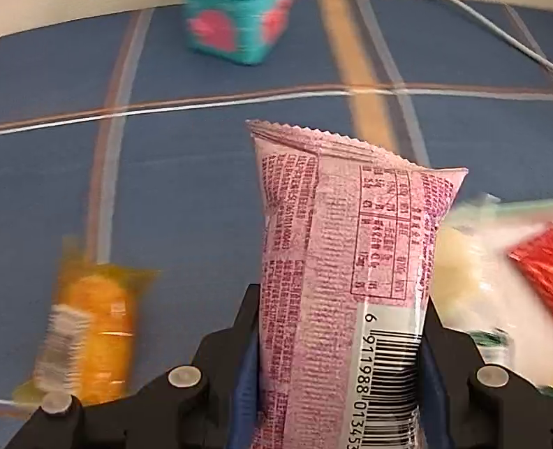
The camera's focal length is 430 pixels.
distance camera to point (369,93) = 34.3 centimeters.
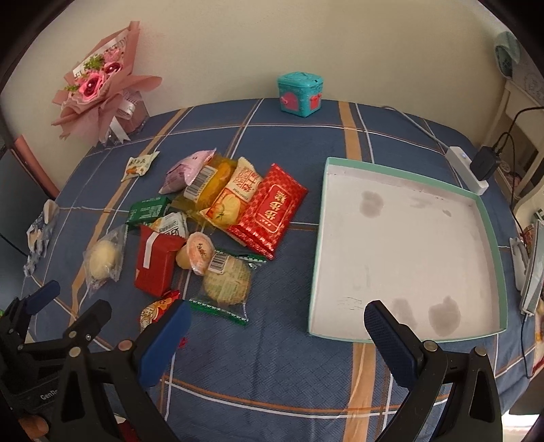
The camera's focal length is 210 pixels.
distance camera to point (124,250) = 26.0 centimeters.
